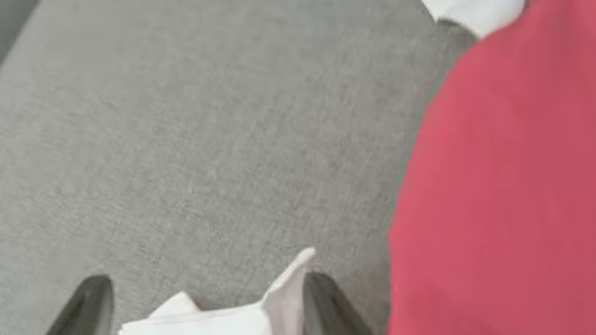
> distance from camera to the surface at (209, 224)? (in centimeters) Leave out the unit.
20.3
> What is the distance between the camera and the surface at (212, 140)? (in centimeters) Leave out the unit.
22.1
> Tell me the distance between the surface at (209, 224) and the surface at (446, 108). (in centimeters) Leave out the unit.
9.8
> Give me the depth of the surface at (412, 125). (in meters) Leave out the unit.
0.213
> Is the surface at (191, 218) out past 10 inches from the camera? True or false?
false
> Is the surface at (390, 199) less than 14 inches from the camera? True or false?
true
